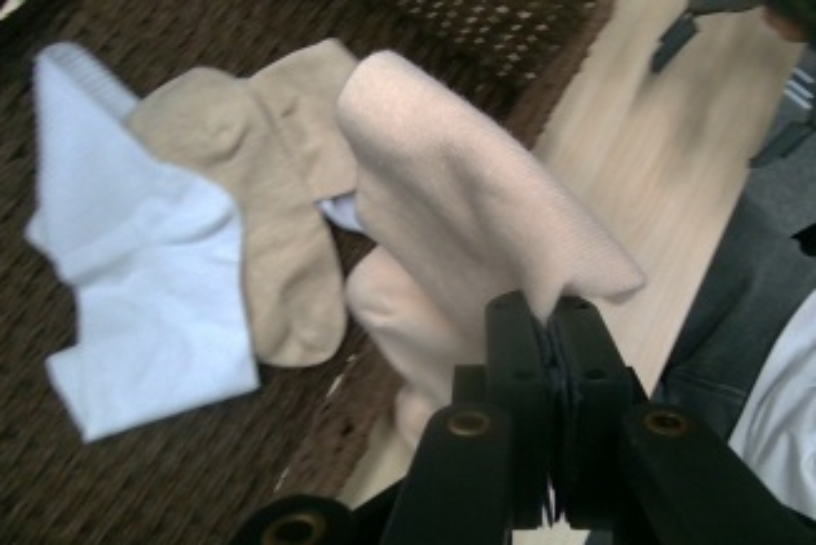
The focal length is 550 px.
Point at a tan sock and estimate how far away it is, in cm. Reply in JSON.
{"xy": [264, 189], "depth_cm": 29.5}
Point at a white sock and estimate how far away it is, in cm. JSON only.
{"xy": [141, 275], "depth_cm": 27.9}
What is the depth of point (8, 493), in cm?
26.2
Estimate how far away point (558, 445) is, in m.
0.084
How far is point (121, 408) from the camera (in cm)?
26.8
